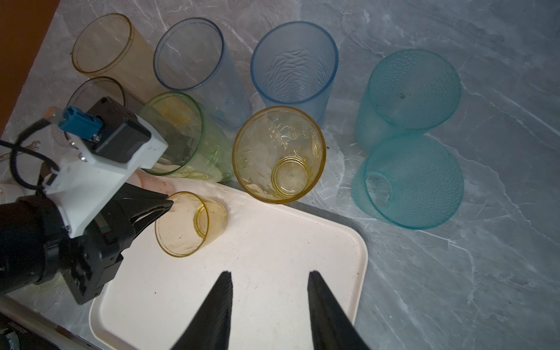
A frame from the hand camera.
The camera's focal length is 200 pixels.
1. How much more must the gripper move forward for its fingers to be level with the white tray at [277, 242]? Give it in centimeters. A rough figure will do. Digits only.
15
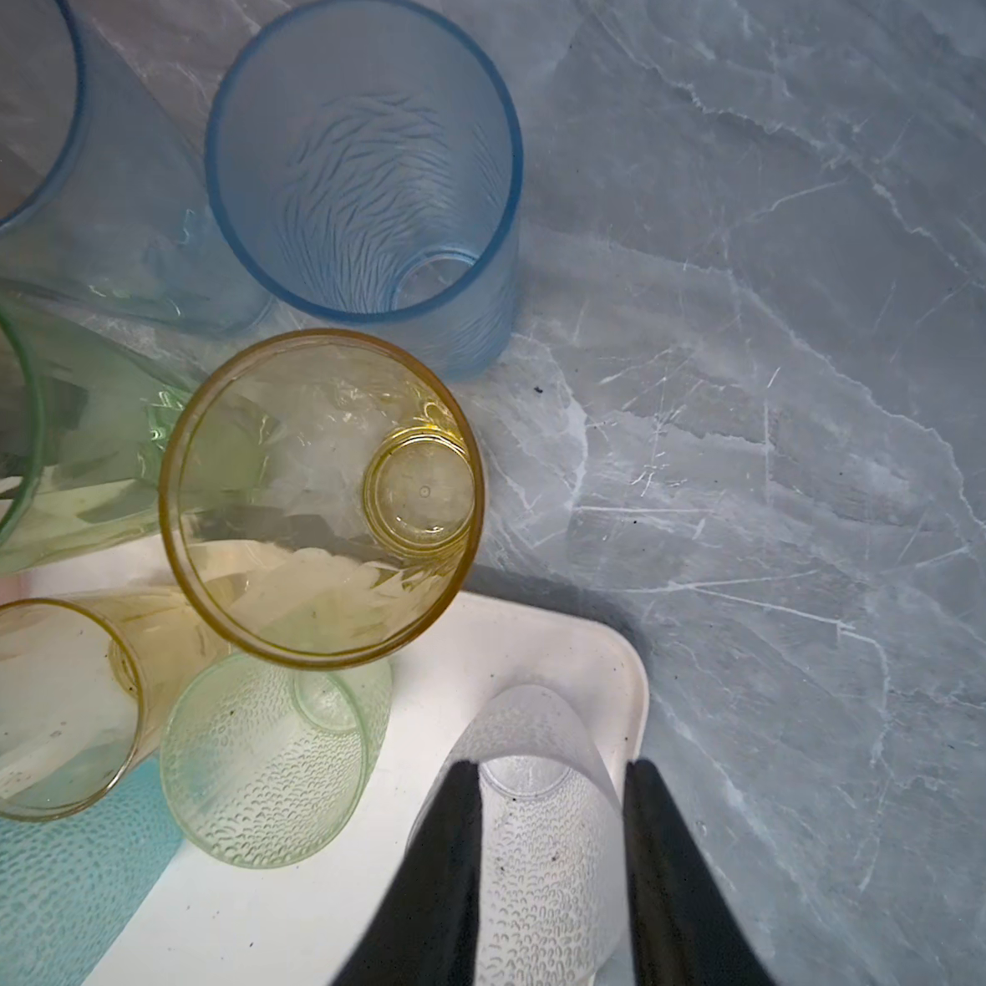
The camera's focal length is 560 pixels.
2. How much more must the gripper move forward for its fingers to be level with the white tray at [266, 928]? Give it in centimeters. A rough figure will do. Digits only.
9
